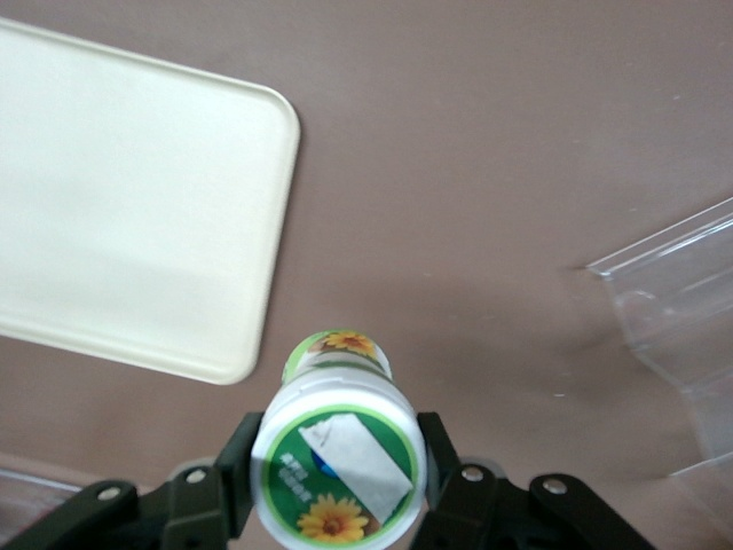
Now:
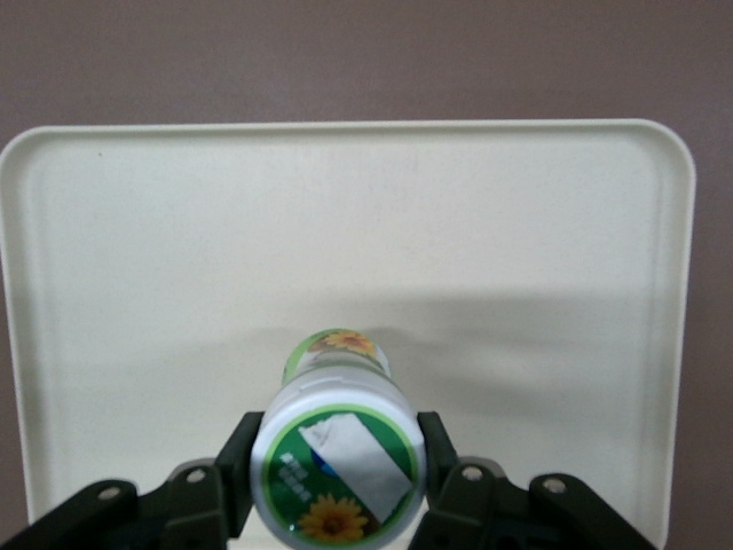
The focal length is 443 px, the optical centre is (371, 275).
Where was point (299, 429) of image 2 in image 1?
moved
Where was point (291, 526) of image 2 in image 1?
moved
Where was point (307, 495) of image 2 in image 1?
moved
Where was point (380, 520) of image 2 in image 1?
moved
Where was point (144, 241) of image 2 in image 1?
out of view
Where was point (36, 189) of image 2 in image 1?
out of view
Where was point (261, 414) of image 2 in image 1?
on the gripper
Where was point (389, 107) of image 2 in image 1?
[120, 35]
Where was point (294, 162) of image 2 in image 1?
[50, 56]
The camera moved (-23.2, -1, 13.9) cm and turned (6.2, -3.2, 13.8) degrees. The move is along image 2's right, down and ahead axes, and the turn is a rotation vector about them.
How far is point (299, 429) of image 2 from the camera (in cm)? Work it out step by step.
In image 1: it moved, so can't triangulate
Estimated depth ≈ 12.8 cm
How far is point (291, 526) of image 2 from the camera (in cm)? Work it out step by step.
In image 1: it moved, so can't triangulate
Estimated depth ≈ 13.0 cm
